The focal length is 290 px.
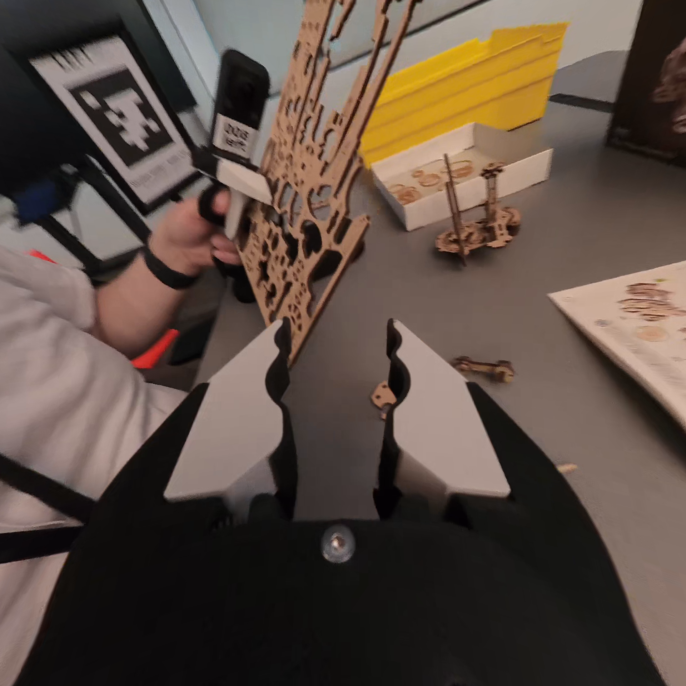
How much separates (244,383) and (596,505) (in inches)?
6.88

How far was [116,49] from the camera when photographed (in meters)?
0.617

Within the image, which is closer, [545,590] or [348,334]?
[545,590]

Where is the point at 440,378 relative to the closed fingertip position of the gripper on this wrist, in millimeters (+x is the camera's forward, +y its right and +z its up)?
(-59, 33, -25)

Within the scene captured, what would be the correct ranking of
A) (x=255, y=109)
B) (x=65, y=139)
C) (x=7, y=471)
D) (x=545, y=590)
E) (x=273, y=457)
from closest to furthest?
(x=545, y=590) → (x=273, y=457) → (x=7, y=471) → (x=255, y=109) → (x=65, y=139)

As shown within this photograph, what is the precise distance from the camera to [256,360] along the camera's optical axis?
0.334ft

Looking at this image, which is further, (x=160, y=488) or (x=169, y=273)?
(x=169, y=273)

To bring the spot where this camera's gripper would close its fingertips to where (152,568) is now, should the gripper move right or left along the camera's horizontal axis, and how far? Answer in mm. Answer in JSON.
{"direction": "left", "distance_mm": 32}

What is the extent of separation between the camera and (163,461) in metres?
0.068

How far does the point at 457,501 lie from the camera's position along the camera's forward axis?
6.1 centimetres

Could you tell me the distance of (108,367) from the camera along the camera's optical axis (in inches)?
11.16

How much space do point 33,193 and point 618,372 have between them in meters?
2.020

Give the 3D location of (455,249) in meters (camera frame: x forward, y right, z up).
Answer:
(0.286, 0.111, 0.092)

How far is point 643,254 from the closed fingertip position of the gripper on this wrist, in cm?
25.7

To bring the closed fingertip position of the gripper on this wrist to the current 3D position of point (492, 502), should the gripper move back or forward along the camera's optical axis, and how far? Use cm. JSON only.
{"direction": "back", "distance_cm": 9.3}

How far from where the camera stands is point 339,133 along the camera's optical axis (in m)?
0.149

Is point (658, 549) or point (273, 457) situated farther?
point (658, 549)

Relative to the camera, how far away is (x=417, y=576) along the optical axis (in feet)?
0.152

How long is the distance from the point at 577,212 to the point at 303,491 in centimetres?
35.7

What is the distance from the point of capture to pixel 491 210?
0.864 feet

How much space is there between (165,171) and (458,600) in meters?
0.967

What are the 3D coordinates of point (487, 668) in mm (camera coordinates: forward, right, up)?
(38, 19, -43)

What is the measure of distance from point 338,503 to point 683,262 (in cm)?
30.0

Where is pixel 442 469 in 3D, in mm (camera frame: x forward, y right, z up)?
(66, 23, -29)

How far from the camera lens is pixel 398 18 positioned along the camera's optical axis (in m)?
2.060

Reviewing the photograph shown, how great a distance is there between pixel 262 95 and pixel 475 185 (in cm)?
24.4

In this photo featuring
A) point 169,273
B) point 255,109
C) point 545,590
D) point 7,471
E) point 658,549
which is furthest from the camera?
point 169,273
